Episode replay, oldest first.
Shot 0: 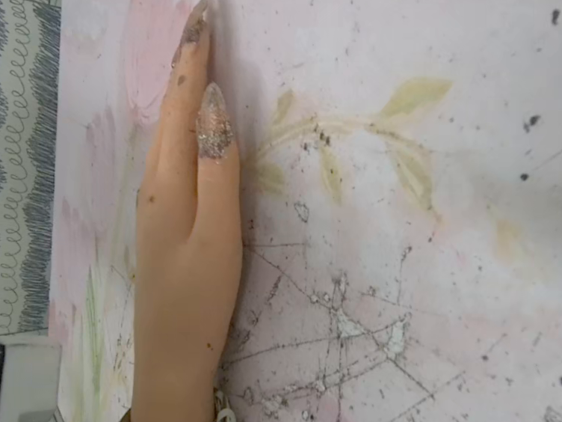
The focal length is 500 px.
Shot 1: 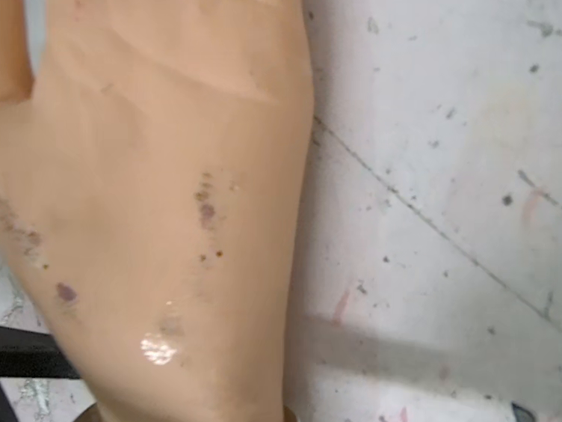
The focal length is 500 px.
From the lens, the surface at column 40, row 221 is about 11.9 centimetres away.
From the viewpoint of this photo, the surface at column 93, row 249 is 11.7 centimetres away.
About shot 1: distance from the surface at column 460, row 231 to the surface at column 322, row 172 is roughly 3.6 centimetres
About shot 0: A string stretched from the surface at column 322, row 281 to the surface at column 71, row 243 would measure 38.8 centimetres.
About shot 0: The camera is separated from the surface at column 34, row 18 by 56.7 centimetres.
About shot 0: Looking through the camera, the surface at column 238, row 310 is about 25.7 centimetres away.
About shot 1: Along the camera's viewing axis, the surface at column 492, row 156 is 9.6 centimetres out.
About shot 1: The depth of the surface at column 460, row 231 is 10.3 centimetres.
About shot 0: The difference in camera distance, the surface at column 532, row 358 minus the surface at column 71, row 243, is -39.3 centimetres.
